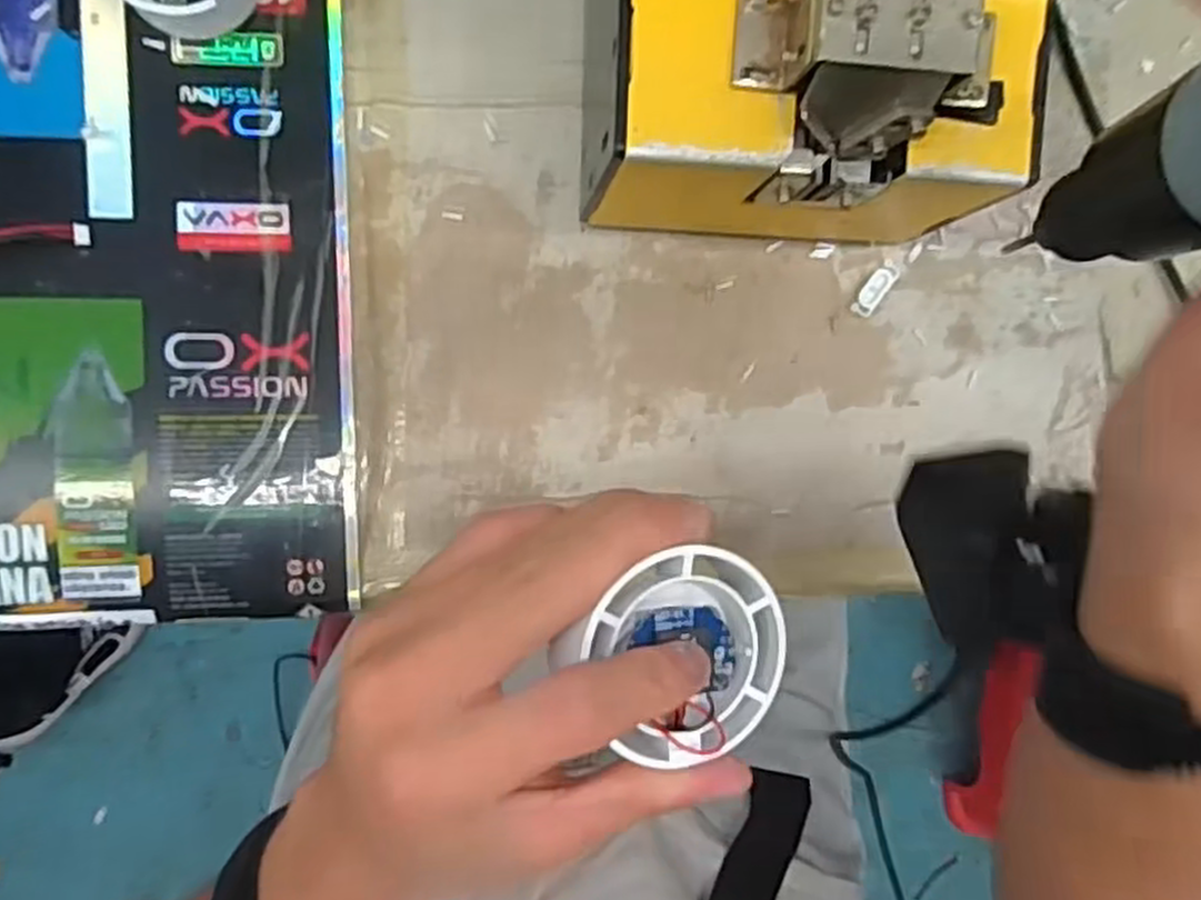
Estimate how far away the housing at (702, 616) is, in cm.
20.5
